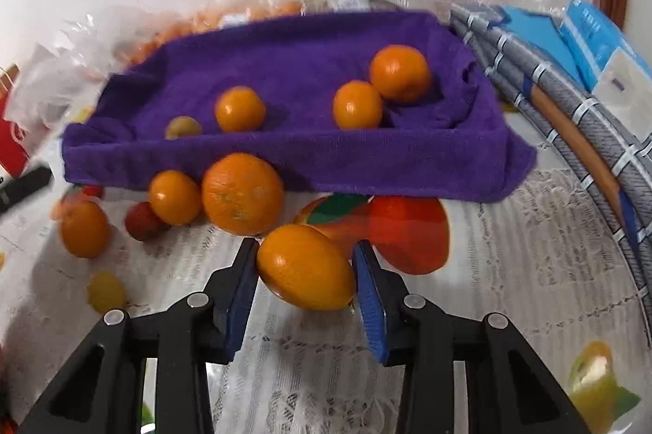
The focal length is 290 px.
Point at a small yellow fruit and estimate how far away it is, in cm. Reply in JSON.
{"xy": [106, 291], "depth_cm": 11.8}
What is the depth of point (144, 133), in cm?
23.2
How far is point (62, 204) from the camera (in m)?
0.197
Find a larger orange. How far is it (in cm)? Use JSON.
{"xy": [242, 188], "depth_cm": 13.1}
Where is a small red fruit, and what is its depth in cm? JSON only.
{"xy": [142, 222], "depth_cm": 14.8}
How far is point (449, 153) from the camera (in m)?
0.128
